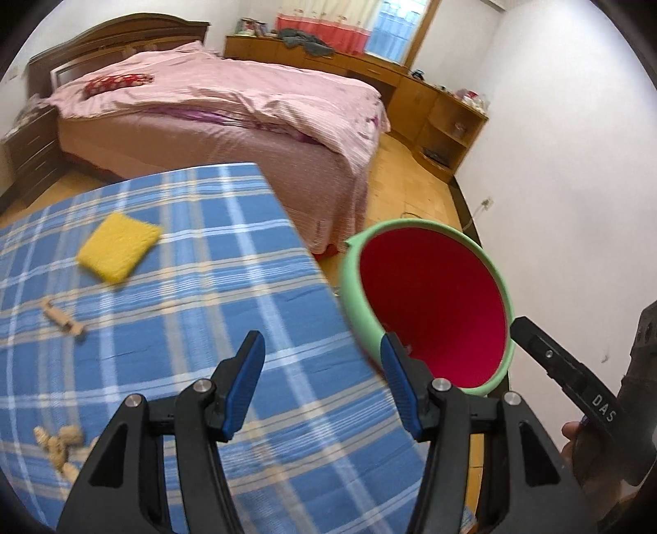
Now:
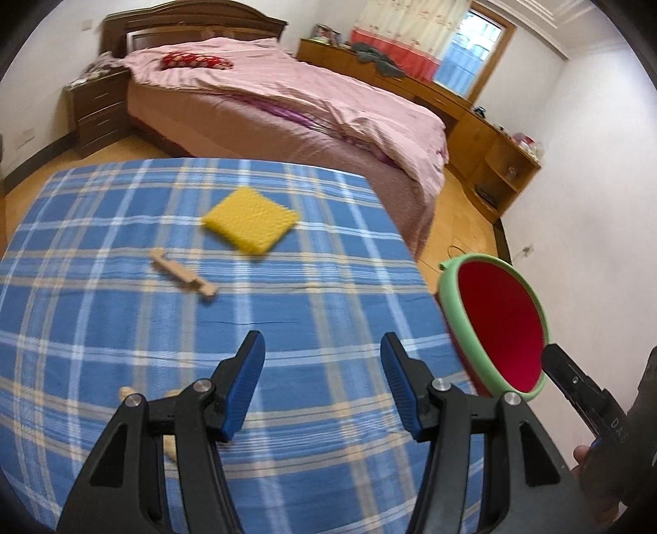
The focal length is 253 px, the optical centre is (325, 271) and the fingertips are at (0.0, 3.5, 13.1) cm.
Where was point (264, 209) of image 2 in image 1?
[128, 231]
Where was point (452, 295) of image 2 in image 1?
[350, 280]
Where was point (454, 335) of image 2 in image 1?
[355, 332]
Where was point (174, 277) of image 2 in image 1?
[56, 323]
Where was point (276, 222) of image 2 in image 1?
[136, 243]
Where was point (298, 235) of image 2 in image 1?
[161, 250]
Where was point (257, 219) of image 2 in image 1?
[119, 245]
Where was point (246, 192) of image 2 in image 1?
[115, 218]
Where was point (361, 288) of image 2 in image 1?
[224, 297]
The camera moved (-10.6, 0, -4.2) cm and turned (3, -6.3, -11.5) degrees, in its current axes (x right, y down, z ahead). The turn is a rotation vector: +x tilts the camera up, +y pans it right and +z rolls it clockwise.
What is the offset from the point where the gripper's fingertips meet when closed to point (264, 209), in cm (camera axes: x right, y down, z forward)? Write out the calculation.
Match in image 1: (128, 231)
Lens distortion: too large to triangulate
Estimated depth ≈ 26.6 cm
Right of the camera ≈ -6.8 cm
Down from the camera ≈ -6.8 cm
Offset = (right, down, depth) - fingertips = (-6.8, -6.8, 26.6) - (0.0, 3.5, 13.1) = (-6.8, -10.3, 13.5) cm
Between the fingers? no
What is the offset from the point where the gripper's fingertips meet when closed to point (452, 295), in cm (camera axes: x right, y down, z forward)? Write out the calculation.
Match in image 1: (350, 280)
Lens distortion: too large to triangulate
Estimated depth ≈ 27.1 cm
Right of the camera ≈ 15.0 cm
Down from the camera ≈ 2.8 cm
Offset = (right, down, depth) - fingertips = (15.0, 2.8, 27.1) - (0.0, 3.5, 13.1) = (15.0, -0.7, 14.0) cm
Between the fingers? no
